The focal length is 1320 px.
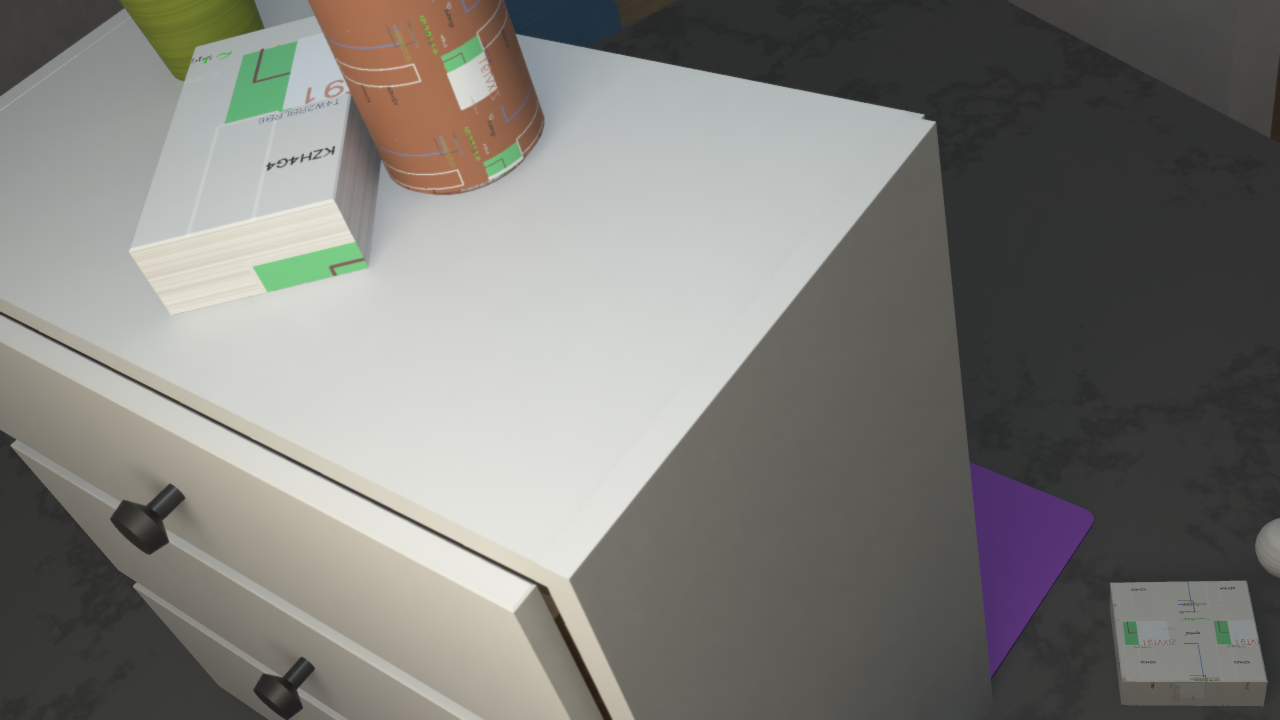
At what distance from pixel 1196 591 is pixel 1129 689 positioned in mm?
79

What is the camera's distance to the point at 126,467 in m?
0.63

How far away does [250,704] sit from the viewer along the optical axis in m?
0.94

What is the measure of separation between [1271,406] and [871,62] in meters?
0.58

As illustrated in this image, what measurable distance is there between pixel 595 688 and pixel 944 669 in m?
0.32

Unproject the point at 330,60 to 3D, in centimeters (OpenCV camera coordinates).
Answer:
(-14.1, -13.6, 60.0)

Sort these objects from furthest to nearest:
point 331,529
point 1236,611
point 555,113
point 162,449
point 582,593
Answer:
point 1236,611 → point 555,113 → point 162,449 → point 331,529 → point 582,593

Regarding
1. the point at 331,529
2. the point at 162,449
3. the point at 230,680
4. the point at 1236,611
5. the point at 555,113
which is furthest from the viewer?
the point at 230,680

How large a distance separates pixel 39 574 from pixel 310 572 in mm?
684

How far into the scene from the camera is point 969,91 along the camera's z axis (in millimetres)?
1283

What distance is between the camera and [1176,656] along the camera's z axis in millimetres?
795

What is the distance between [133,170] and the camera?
648mm

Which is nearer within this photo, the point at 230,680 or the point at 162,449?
the point at 162,449

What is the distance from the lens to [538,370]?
0.48 metres

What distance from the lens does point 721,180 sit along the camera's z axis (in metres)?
0.53

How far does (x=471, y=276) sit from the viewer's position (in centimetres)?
52.6

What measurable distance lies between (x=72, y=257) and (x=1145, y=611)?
0.65m

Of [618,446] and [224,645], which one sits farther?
[224,645]

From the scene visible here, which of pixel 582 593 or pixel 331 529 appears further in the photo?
pixel 331 529

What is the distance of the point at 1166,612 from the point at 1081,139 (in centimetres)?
52.4

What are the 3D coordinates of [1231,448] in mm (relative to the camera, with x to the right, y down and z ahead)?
(415, 62, 925)

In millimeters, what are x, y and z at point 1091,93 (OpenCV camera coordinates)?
(424, -250, 1236)

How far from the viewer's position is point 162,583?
0.80 m
